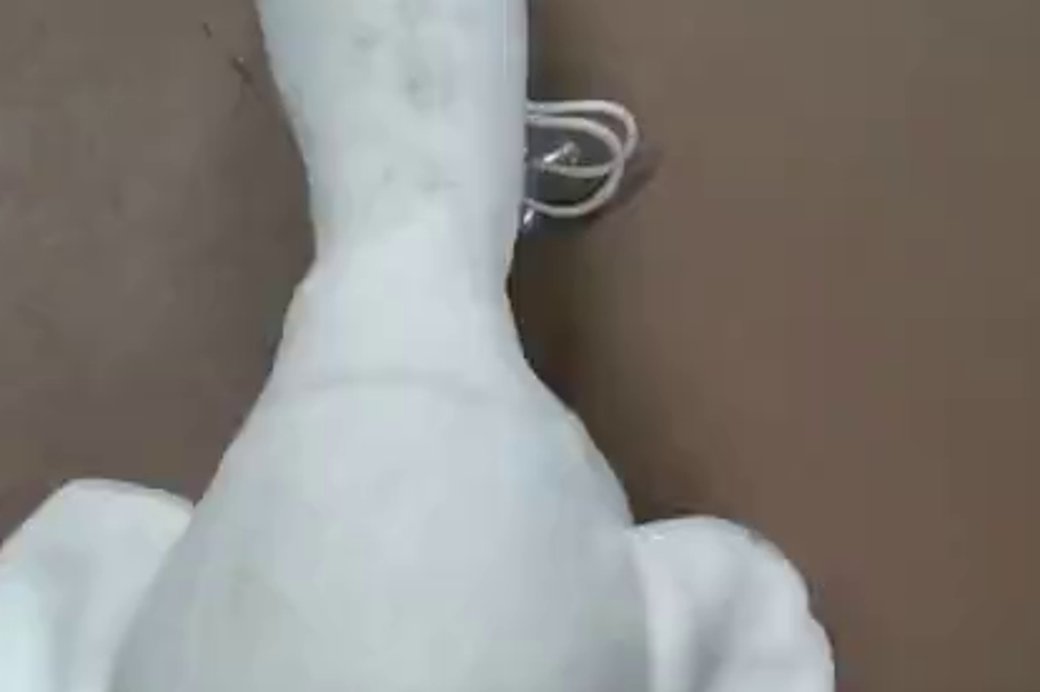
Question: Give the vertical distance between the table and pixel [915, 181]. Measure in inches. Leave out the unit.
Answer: 0.0

